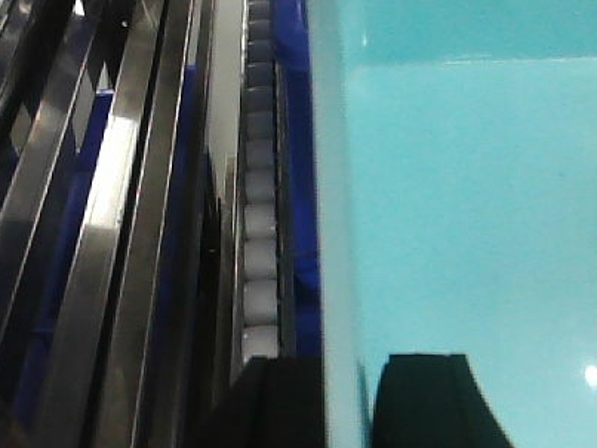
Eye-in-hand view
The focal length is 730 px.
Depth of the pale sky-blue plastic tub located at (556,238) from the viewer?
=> around 20.3 centimeters
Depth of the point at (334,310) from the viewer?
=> around 10.2 centimeters
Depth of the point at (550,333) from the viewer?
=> around 20.3 centimeters
